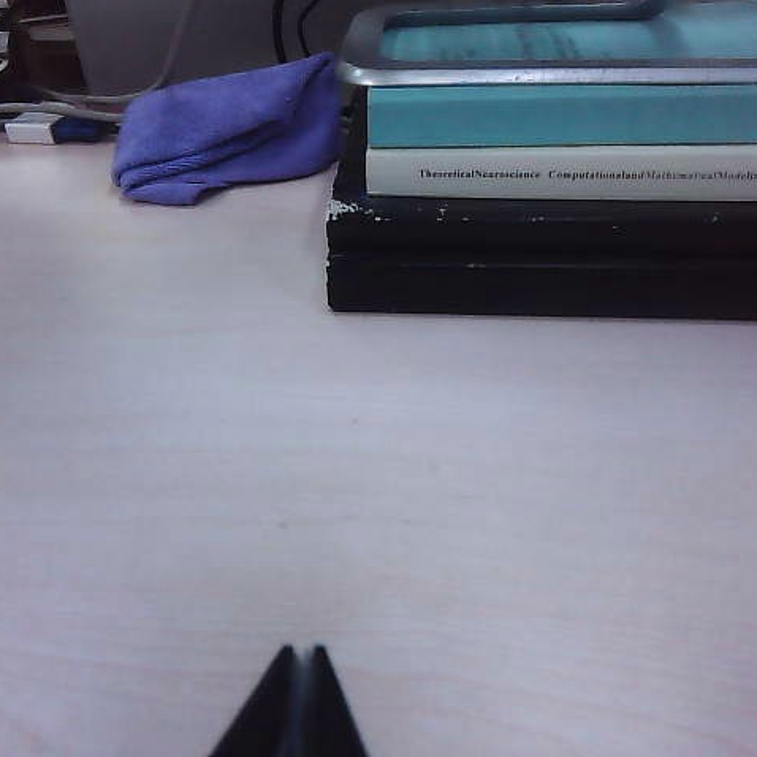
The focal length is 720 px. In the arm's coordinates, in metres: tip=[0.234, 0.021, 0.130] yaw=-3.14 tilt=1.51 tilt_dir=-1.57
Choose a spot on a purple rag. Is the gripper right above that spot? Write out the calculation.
Purple rag: at (262, 124)
Spot straight below the gripper: below the picture
Offset right in the picture ≈ -0.074 m
Offset up in the picture ≈ 0.436 m
Picture right, in the arm's axes = (cos(yaw), sin(yaw)) = (cos(-3.14), sin(-3.14)) = (-1.000, -0.002)
Picture up, in the arm's axes = (-sin(yaw), cos(yaw)) = (0.002, -1.000)
Move = offset right × picture right + offset up × picture up = -0.074 × (-1.000, -0.002) + 0.436 × (0.002, -1.000) = (0.075, -0.436) m
Goal = tip + move = (0.234, 0.021) + (0.075, -0.436) = (0.309, -0.415) m
Length of the move = √(0.075² + (-0.436)²) = 0.442 m
Lined up (within 0.02 m)? 0.442 ≥ 0.02, so no
